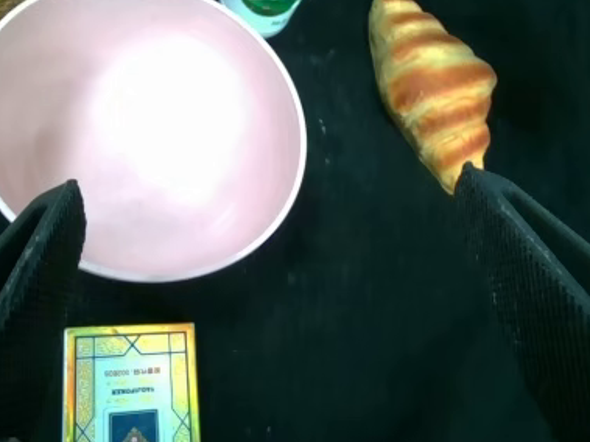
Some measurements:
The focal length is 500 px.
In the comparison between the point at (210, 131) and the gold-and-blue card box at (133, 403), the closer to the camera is the gold-and-blue card box at (133, 403).
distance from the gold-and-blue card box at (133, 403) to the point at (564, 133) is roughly 15 inches
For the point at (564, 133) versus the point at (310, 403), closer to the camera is the point at (310, 403).
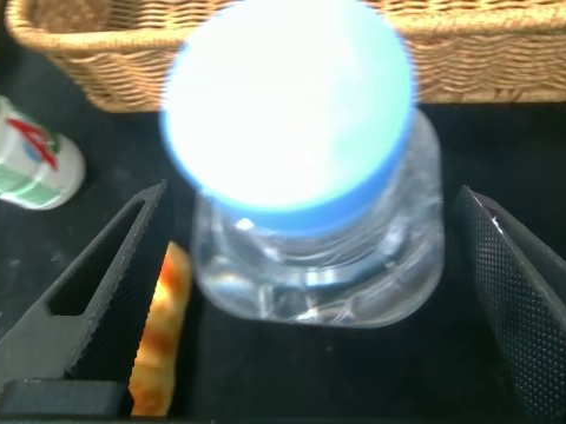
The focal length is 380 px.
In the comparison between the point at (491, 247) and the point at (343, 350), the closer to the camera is the point at (491, 247).
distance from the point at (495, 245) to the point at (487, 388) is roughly 5 inches
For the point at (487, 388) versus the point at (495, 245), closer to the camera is the point at (495, 245).
